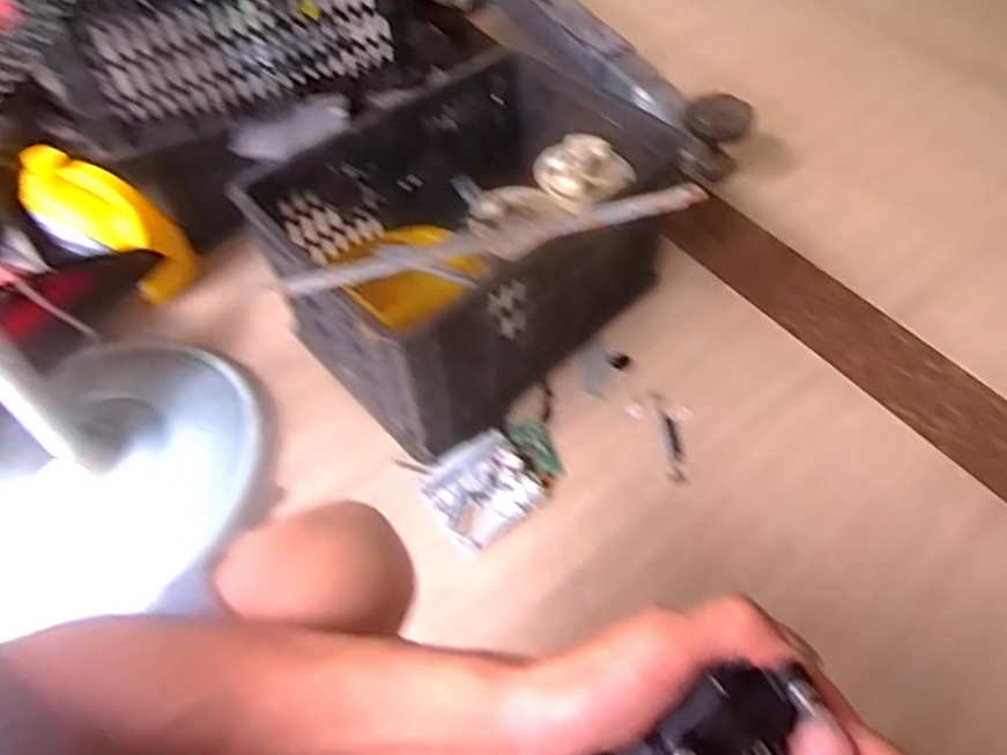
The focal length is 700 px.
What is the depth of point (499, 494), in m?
0.890
